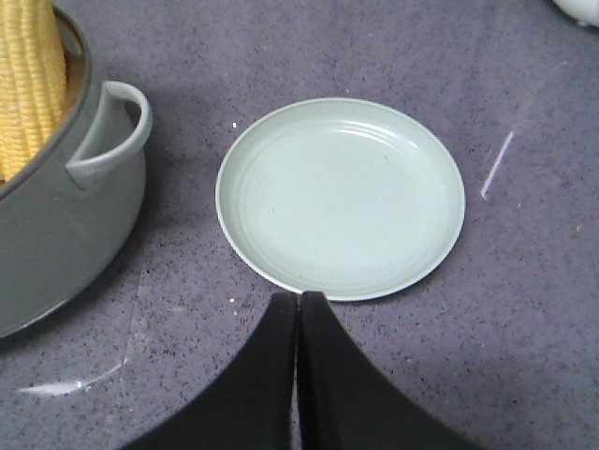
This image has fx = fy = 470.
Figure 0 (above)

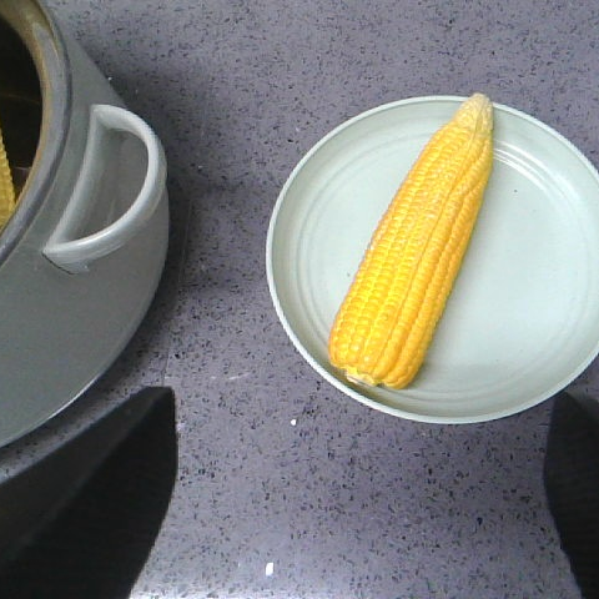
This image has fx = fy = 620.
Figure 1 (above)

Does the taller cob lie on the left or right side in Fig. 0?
left
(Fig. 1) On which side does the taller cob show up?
right
